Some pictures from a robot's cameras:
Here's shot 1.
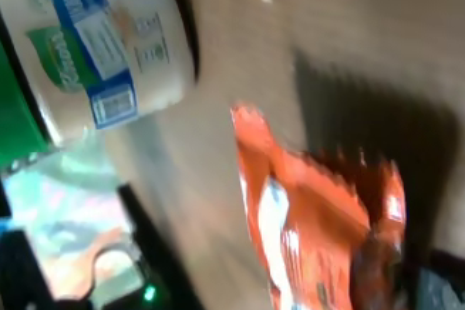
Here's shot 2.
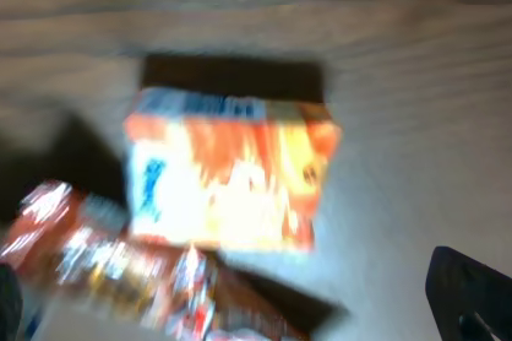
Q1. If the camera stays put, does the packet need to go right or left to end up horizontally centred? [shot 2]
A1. right

